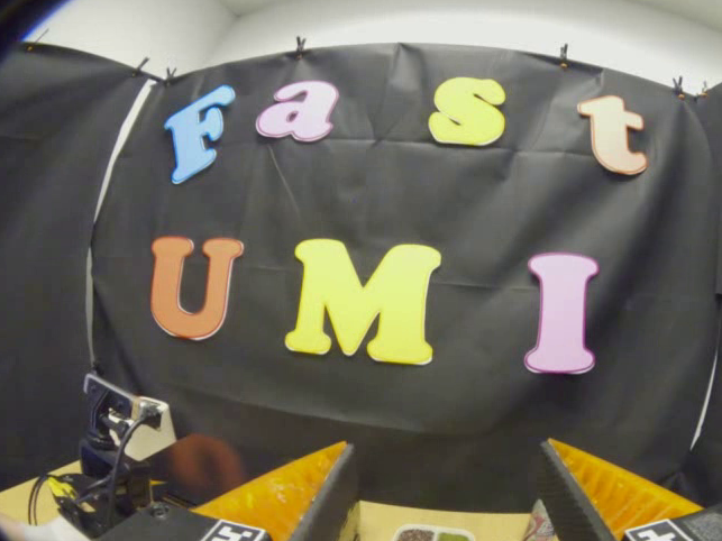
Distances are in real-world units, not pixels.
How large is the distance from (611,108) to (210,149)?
1.113 metres

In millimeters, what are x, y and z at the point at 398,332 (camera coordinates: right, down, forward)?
(77, 149, 745)

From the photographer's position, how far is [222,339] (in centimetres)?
82.7

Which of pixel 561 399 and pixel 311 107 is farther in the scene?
pixel 311 107

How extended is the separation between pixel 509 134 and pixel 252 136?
672 millimetres

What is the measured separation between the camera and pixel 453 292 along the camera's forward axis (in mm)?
728

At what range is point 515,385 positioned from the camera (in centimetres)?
65.6

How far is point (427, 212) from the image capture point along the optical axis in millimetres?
778

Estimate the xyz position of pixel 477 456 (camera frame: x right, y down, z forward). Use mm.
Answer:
(237, 456, 650)

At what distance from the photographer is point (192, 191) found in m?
0.921

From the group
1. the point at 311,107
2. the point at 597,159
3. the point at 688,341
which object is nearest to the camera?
the point at 688,341

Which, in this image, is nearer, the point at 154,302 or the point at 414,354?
the point at 414,354

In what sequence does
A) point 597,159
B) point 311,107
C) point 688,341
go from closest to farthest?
1. point 688,341
2. point 597,159
3. point 311,107

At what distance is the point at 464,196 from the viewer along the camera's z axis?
0.764 meters

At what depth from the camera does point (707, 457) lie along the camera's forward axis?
0.406 meters

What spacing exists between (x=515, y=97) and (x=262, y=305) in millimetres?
867

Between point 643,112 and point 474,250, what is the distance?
70.1 centimetres

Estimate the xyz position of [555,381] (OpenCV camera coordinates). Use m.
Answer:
(0.399, 0.259, 0.635)

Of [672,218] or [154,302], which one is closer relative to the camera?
[672,218]

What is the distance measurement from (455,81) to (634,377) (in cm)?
96.3

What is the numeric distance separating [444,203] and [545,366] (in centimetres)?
45.8

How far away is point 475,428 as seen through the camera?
662mm

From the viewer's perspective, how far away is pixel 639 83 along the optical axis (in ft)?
2.243
